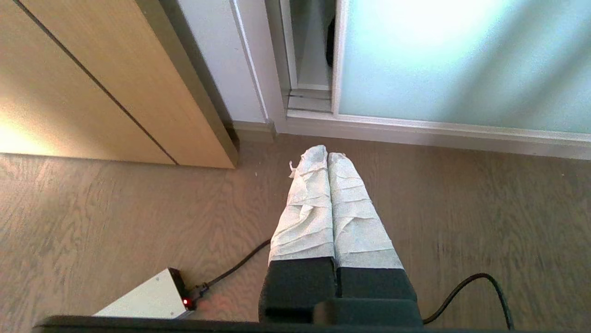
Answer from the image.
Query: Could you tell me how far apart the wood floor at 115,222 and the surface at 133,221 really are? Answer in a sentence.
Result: I'd say 4.9 centimeters.
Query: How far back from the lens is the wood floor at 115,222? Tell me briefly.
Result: 76.2 centimeters.
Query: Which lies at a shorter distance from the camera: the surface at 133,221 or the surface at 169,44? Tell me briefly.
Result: The surface at 169,44.
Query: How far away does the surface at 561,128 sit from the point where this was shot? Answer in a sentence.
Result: It's 69.7 centimeters away.
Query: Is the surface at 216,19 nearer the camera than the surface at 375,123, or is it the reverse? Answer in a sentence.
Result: The nearer one is the surface at 216,19.
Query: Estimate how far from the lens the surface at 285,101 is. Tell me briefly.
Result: Roughly 74.2 centimeters from the viewpoint.
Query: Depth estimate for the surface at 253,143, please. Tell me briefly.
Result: About 82.4 centimeters.
